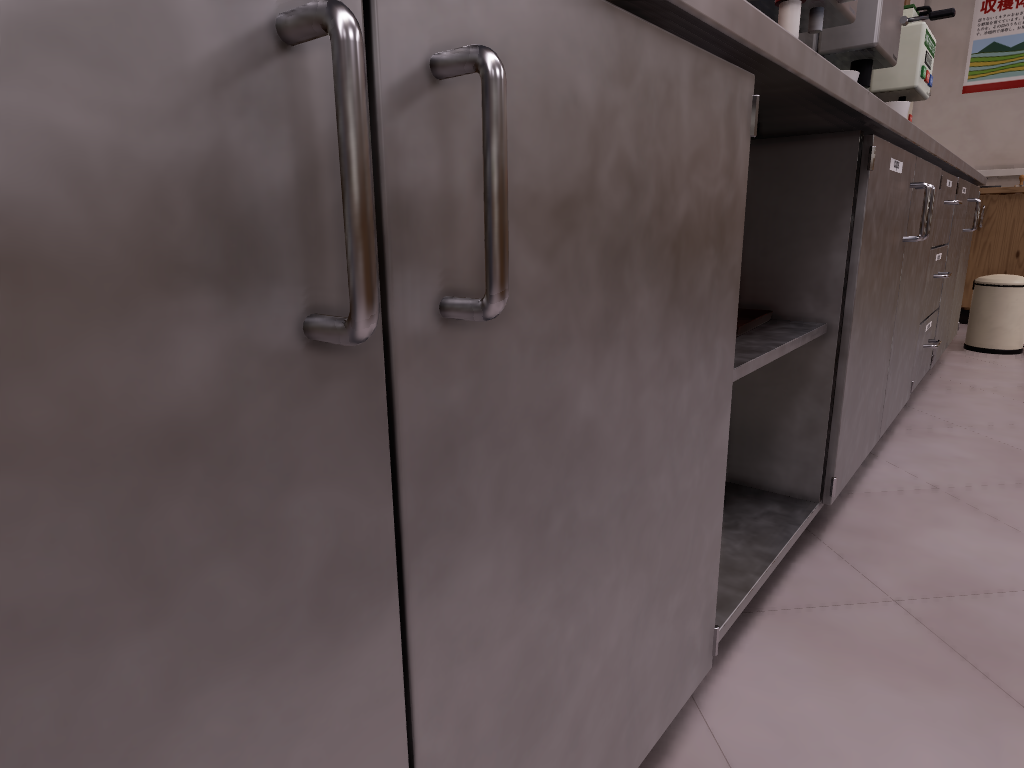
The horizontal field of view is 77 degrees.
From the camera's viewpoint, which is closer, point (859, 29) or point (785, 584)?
point (785, 584)

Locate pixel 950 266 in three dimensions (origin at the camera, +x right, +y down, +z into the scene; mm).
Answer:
(1668, -447, 2446)

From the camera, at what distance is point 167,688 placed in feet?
0.840

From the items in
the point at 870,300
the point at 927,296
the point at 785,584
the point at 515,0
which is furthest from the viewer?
the point at 927,296

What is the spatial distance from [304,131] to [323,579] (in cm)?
20.4

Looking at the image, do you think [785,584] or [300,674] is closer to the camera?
[300,674]

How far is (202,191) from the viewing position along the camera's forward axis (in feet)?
0.786

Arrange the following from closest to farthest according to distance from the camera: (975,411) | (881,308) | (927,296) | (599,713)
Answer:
(599,713) < (881,308) < (927,296) < (975,411)

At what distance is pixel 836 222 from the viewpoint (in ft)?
3.795

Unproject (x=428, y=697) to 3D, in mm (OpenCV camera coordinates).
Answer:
(-50, 187, 384)

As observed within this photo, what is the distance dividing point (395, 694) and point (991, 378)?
3.203 metres

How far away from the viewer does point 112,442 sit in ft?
0.746

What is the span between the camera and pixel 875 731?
2.817 feet

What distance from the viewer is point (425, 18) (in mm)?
310

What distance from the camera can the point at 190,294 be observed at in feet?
0.792

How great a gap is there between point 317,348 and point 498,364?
0.425 ft

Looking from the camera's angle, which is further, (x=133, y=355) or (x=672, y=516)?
(x=672, y=516)

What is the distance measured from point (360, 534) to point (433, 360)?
9.8cm

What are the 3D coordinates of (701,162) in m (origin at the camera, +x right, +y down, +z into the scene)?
(0.170, -0.199, 0.577)

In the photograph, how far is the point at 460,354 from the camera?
1.192ft

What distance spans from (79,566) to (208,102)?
0.566 ft

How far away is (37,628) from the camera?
0.713 feet

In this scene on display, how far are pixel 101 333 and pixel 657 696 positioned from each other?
646 mm
